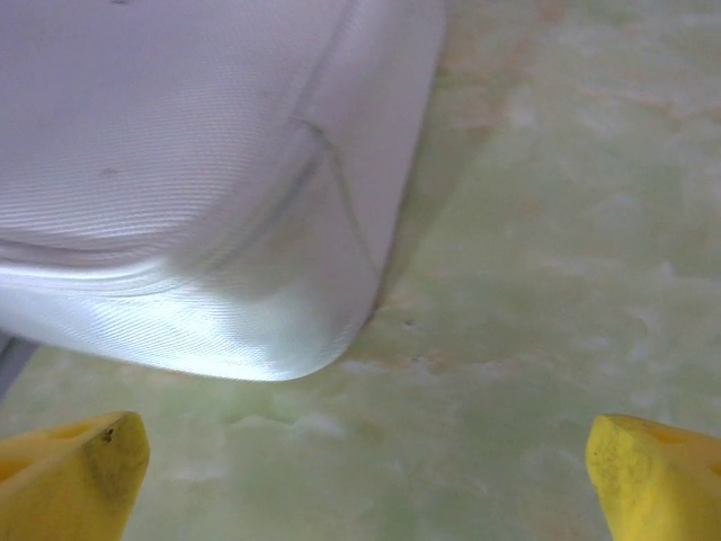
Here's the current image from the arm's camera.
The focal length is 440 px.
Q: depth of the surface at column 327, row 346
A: Approximately 165 mm.
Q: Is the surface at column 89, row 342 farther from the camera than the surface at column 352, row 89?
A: yes
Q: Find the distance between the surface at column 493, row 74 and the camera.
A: The surface at column 493, row 74 sits about 237 mm away.
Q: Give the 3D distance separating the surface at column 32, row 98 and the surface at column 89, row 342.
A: Best guess: 83 mm.
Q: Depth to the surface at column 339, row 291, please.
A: That's 153 mm.
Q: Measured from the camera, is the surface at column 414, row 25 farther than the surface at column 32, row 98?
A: yes
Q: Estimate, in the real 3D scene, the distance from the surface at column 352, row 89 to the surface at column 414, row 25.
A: It's about 81 mm.
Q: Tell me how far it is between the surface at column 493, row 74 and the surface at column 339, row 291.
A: 161 mm
